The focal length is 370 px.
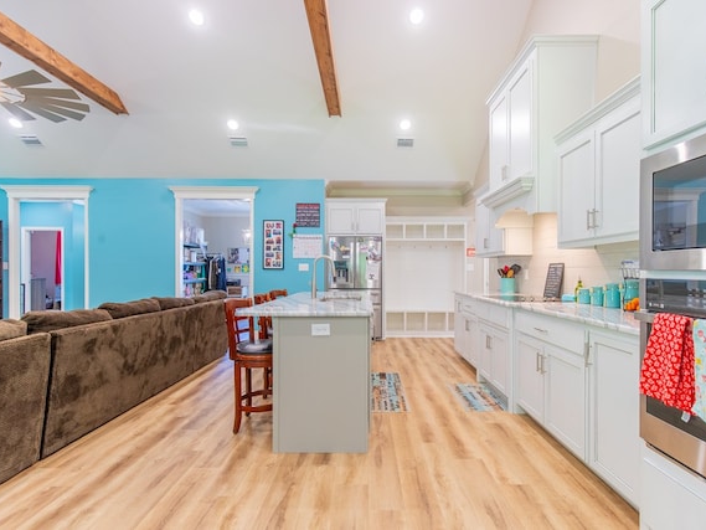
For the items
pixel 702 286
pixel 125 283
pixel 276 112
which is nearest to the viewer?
pixel 702 286

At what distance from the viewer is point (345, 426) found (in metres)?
2.35

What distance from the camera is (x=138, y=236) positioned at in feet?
20.4

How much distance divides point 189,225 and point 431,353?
19.9 ft

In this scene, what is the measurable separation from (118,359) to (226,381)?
46.9 inches

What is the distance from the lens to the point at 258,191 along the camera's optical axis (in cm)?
613

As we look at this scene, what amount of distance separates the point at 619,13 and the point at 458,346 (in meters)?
3.61

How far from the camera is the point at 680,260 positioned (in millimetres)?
1181

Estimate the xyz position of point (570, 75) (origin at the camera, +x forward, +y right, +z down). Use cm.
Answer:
(281, 170, -149)

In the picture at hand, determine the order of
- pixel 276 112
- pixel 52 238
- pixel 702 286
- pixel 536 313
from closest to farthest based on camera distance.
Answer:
pixel 702 286 < pixel 536 313 < pixel 276 112 < pixel 52 238

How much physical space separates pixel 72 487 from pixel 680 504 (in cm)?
276

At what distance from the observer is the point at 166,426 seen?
109 inches

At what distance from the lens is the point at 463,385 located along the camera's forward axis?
3664mm

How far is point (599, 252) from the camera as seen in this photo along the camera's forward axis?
267cm

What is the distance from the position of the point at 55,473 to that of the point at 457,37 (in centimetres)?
546

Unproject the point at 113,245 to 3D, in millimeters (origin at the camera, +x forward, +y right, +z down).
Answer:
(6221, -3952, -331)

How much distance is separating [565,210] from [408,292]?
3925 mm

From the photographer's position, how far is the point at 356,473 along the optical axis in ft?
6.88

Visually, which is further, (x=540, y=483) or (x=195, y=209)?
(x=195, y=209)

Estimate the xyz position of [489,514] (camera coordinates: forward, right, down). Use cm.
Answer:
(172, 65, 118)

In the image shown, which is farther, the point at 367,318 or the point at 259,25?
the point at 259,25

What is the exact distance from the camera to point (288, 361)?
237 centimetres

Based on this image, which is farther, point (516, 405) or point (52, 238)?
point (52, 238)
